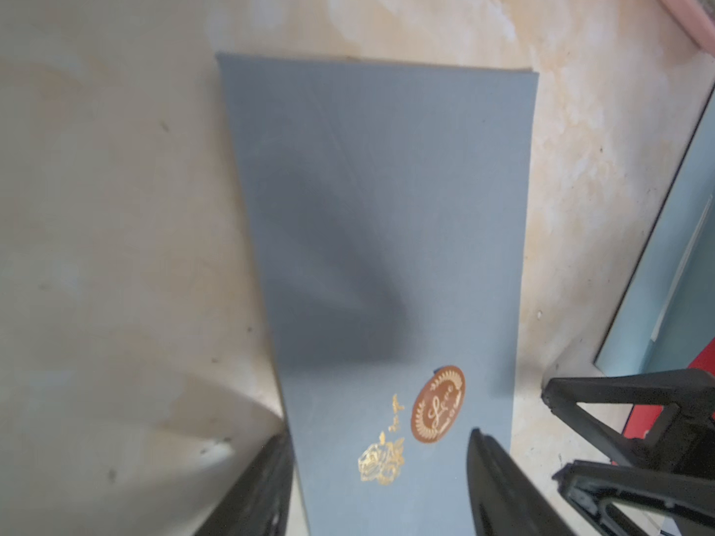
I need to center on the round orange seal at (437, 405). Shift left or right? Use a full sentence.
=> From the hand's current position, the round orange seal at (437, 405) is to the right.
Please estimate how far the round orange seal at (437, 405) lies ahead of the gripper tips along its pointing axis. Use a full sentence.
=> The gripper's remaining advance to be level with the round orange seal at (437, 405) is 3.0 cm.
